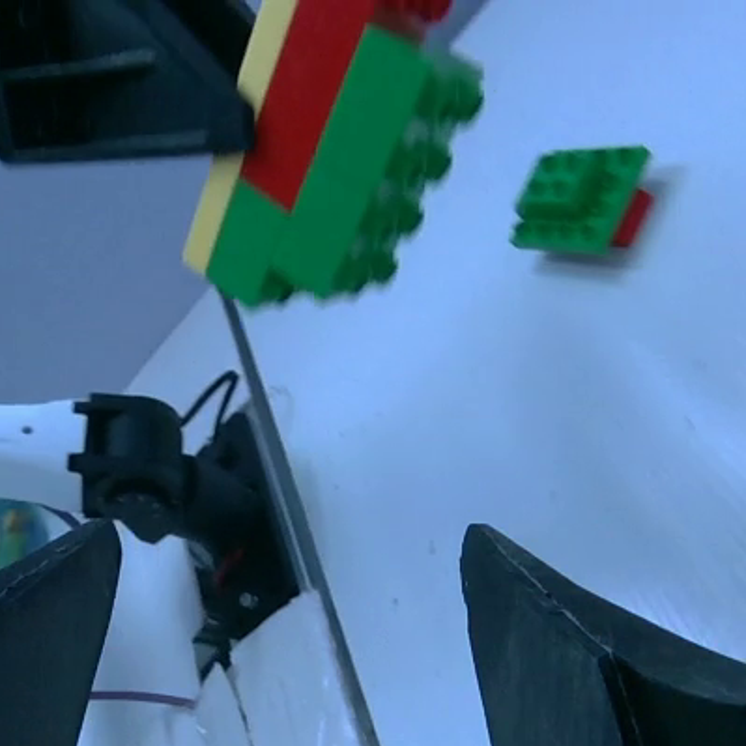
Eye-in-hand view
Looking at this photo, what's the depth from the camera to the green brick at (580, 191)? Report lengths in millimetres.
about 403 mm
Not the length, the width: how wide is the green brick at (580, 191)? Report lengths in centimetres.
about 5.9 cm
